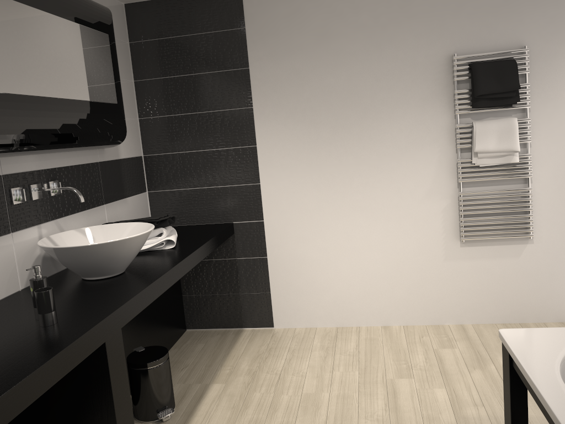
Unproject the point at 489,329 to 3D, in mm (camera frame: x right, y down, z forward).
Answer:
(1446, 931, 3413)

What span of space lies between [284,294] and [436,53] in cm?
203

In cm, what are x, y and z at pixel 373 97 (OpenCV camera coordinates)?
(64, -69, 341)

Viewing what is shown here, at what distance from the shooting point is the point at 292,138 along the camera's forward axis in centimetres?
354

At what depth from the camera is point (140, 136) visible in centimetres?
373

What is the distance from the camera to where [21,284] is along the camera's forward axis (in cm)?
236

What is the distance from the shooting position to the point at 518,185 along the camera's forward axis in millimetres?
3340

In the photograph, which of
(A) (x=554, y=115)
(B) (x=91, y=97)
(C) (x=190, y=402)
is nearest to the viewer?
(B) (x=91, y=97)

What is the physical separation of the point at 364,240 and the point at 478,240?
2.57 ft

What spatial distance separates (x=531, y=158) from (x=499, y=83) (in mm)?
555

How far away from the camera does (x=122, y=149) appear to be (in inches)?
135

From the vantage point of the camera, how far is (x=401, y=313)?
3595mm

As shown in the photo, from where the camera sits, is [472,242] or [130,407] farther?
[472,242]

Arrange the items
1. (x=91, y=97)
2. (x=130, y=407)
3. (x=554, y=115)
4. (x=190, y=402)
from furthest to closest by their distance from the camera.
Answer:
(x=554, y=115)
(x=190, y=402)
(x=91, y=97)
(x=130, y=407)

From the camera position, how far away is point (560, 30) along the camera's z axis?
3.17 metres

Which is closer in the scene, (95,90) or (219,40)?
(95,90)

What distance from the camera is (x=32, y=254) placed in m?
2.45

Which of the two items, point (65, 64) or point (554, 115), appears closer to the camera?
point (65, 64)

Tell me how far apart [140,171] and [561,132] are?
2.97 meters

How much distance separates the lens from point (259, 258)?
3.71 m

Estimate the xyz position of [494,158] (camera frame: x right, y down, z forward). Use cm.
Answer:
(142, -25, 328)

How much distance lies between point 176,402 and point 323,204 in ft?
5.37

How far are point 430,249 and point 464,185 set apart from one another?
51 centimetres
